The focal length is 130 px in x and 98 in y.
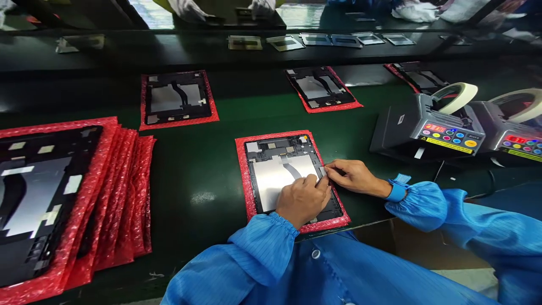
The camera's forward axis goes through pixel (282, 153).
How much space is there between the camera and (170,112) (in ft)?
1.19

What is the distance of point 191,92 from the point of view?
15.73 inches

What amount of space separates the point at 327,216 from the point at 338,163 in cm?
13.9

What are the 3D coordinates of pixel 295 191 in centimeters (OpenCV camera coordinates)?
(2.2, 8.8, 23.1)

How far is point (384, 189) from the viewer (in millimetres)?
238

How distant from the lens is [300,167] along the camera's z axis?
0.994 ft

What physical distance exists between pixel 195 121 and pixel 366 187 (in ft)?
1.49

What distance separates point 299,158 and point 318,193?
0.12 metres

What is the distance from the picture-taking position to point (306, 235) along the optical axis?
257 mm

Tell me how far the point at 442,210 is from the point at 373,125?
293 millimetres

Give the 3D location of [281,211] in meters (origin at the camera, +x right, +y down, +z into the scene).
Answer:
(-0.003, 0.132, 0.230)

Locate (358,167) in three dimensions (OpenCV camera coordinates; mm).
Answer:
(138, 33, 242)

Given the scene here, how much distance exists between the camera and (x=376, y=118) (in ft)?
1.32

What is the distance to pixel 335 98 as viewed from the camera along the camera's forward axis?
431 millimetres

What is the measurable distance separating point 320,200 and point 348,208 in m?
0.14

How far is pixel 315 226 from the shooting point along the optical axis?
0.25m

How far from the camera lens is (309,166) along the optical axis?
12.04 inches

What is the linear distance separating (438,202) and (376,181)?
82 mm
